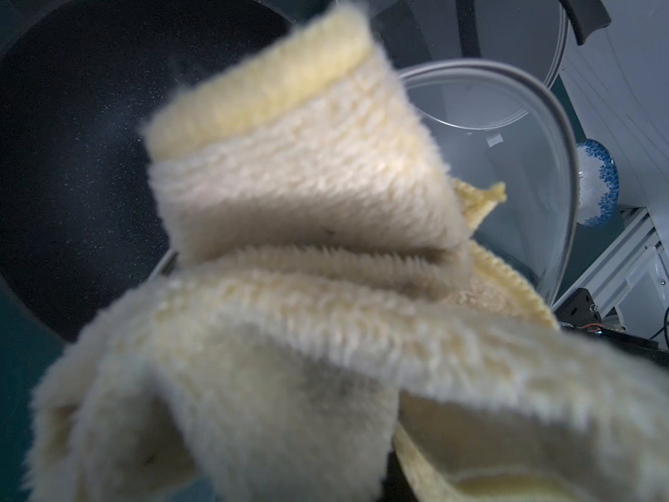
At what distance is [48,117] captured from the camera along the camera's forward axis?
0.746ft

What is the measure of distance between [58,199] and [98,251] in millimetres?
49

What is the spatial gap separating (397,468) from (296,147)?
0.241 feet

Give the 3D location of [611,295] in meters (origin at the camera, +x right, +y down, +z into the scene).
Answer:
(0.480, 0.073, 0.469)

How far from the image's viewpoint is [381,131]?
50mm

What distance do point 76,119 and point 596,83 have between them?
0.688m

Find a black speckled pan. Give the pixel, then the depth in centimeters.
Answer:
(68,174), 24.6 centimeters

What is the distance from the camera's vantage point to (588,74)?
17.14 inches

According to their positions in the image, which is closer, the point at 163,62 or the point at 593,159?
the point at 163,62

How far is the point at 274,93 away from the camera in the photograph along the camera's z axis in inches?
1.88

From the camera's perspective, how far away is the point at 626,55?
38.8 cm

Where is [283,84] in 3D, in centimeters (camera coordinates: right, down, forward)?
(-0.9, -2.6, 4.7)

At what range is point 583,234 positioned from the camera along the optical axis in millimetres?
452

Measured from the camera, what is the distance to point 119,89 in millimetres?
252

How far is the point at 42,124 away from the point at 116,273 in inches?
4.86

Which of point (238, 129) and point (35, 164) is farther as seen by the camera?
point (35, 164)

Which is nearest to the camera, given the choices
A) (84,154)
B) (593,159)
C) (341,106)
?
(341,106)

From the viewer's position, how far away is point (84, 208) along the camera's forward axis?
25.6 centimetres
